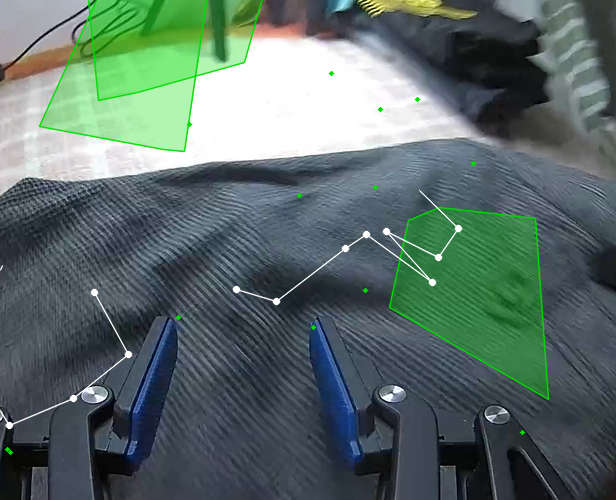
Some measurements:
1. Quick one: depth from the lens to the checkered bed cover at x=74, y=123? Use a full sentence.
By my estimate, the checkered bed cover at x=74, y=123 is 211 mm from the camera.
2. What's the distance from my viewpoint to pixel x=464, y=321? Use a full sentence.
The camera is separated from pixel x=464, y=321 by 138 mm.
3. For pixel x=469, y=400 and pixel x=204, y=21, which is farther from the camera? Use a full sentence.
Between pixel x=469, y=400 and pixel x=204, y=21, the more distant from the lens is pixel x=204, y=21.
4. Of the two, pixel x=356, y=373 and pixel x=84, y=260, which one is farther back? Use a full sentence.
Comparing how far pixel x=356, y=373 and pixel x=84, y=260 are from the camera, the farther is pixel x=84, y=260.
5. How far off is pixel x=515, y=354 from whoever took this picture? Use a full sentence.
The camera sees pixel x=515, y=354 at a depth of 126 mm.
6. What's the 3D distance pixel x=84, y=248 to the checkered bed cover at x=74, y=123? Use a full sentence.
The checkered bed cover at x=74, y=123 lies at a distance from pixel x=84, y=248 of about 142 mm.
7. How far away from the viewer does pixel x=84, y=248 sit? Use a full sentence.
In camera coordinates, pixel x=84, y=248 has a depth of 131 mm.
